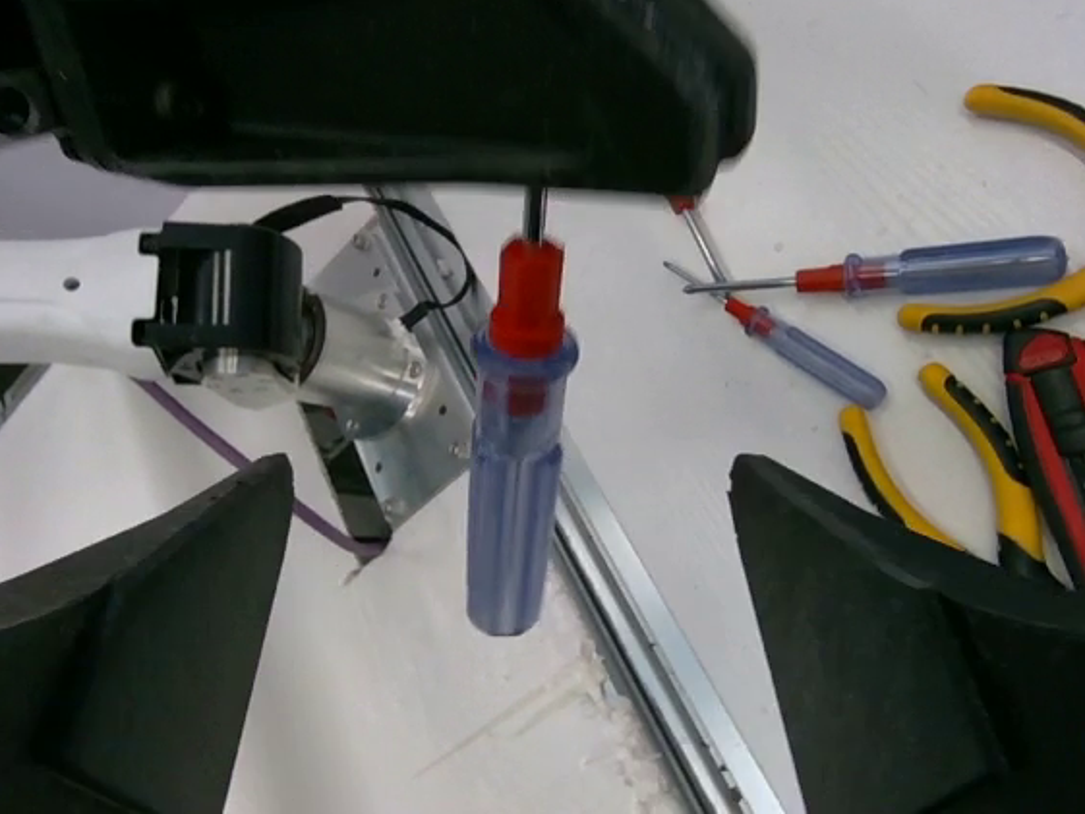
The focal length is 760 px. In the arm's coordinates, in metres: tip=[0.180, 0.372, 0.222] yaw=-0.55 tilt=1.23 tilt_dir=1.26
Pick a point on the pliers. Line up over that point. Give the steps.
Pliers: pixel (1008, 103)
Where the gripper would land: (814, 539)
Error right in the image: about 0.106 m
Error up in the image: about 0.170 m
Image right, in the arm's axes = (cos(yaw), sin(yaw)) = (cos(-0.55), sin(-0.55)) = (0.853, -0.523)
Image up, in the arm's axes = (-sin(yaw), cos(yaw)) = (0.523, 0.853)
Move = error right * image right + error up * image up = 0.106 * (0.853, -0.523) + 0.170 * (0.523, 0.853) = (0.179, 0.090) m
Target = tip + move = (0.180, 0.372) + (0.179, 0.090) = (0.359, 0.462) m
Distance to move = sqrt(0.179^2 + 0.090^2) = 0.200 m
Lined up already (within 0.02 m)? 0.200 >= 0.02, so no
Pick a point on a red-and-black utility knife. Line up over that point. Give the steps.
Red-and-black utility knife: pixel (1064, 383)
Where the gripper would land: (814, 539)
Error right in the image: about 0.101 m
Error up in the image: about 0.049 m
Image right, in the arm's axes = (cos(yaw), sin(yaw)) = (cos(-0.55), sin(-0.55)) = (0.853, -0.523)
Image up, in the arm's axes = (-sin(yaw), cos(yaw)) = (0.523, 0.853)
Move = error right * image right + error up * image up = 0.101 * (0.853, -0.523) + 0.049 * (0.523, 0.853) = (0.112, -0.011) m
Target = tip + move = (0.180, 0.372) + (0.112, -0.011) = (0.292, 0.361) m
Distance to move = sqrt(0.112^2 + (-0.011)^2) = 0.113 m
Lined up already (within 0.02 m)? 0.113 >= 0.02, so no
